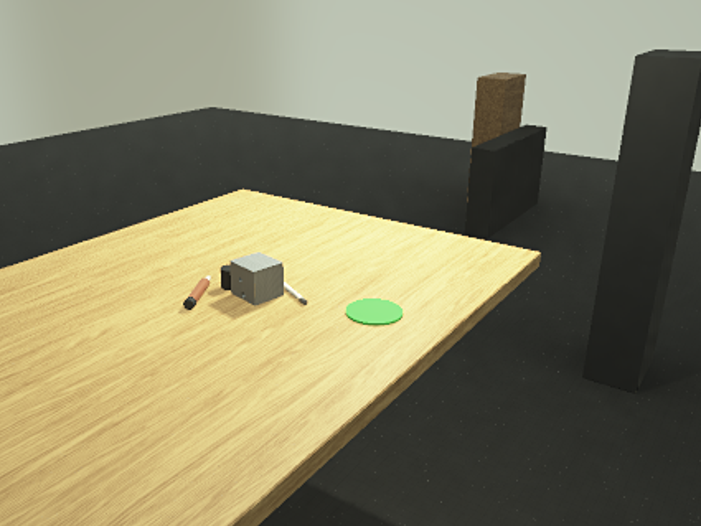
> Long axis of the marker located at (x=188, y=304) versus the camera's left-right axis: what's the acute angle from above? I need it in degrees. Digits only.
85
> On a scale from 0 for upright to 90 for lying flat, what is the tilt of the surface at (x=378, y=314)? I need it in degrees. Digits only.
89
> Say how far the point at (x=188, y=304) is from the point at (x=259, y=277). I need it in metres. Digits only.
0.11
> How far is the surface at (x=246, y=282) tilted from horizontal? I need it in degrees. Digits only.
90
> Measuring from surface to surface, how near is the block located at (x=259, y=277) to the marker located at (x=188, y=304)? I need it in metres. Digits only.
0.04
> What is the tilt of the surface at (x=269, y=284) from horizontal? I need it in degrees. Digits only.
90
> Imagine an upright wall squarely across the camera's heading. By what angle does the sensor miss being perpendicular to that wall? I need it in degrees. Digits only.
68
